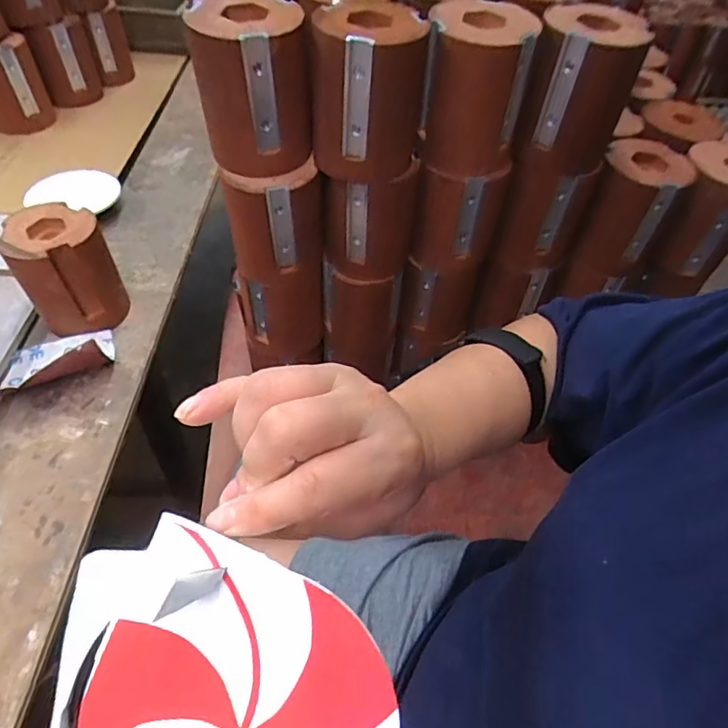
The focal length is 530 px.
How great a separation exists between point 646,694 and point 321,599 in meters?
0.115

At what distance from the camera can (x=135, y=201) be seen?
657mm

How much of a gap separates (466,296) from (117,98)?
63.5cm

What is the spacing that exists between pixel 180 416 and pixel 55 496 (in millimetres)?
281

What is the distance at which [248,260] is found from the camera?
1.535 feet

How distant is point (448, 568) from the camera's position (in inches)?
16.03

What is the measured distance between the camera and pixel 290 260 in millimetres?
468

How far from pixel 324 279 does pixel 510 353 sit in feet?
0.780

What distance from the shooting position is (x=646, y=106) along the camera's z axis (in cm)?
52.8

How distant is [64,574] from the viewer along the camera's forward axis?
37.9 centimetres

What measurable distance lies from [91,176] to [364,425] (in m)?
0.588

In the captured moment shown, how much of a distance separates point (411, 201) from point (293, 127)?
11.2cm

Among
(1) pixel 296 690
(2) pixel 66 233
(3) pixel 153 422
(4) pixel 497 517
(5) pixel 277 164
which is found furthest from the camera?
(3) pixel 153 422

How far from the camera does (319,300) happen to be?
529mm

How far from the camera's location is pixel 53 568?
38.1 centimetres

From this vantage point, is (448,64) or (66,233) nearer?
(448,64)

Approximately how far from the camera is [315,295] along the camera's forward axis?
0.520 m

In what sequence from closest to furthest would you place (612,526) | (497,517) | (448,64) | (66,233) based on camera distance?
(612,526) → (448,64) → (66,233) → (497,517)

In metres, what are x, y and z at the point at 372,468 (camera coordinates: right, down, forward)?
(0.003, 0.038, 0.194)

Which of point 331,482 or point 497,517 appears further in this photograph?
point 497,517

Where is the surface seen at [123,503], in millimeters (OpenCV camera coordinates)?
(-451, 263, 1016)

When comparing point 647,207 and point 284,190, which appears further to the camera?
point 647,207

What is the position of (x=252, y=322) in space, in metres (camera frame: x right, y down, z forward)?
(-0.112, -0.042, 0.542)
